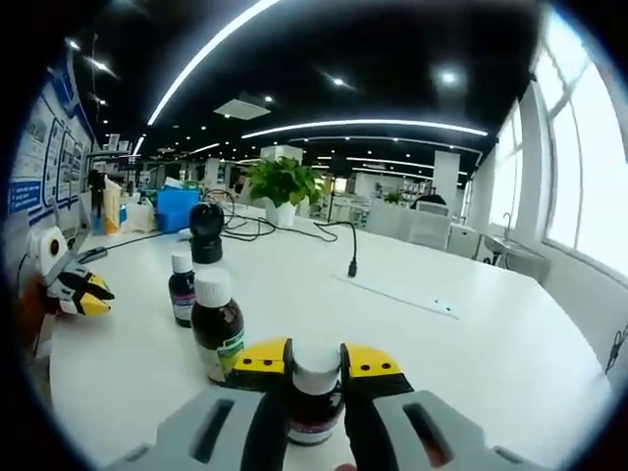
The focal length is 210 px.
Find the distance between the spot at (387, 223) and the camera. (in m) Return JSON. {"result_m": 1.18}
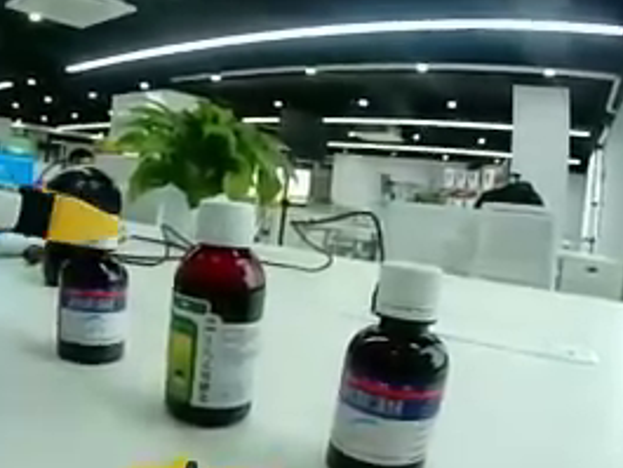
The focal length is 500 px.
Find the distance between the spot at (619, 74) and the camera. (in m) Return JSON. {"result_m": 4.28}
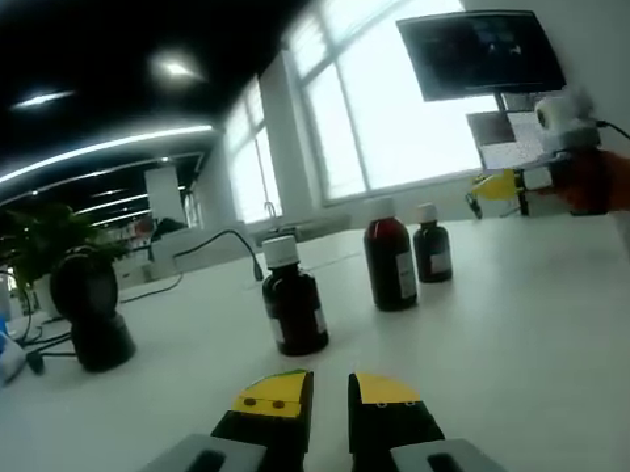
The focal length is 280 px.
Find the distance between the spot at (133, 446) and the camera. (in m) Return JSON. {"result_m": 0.13}
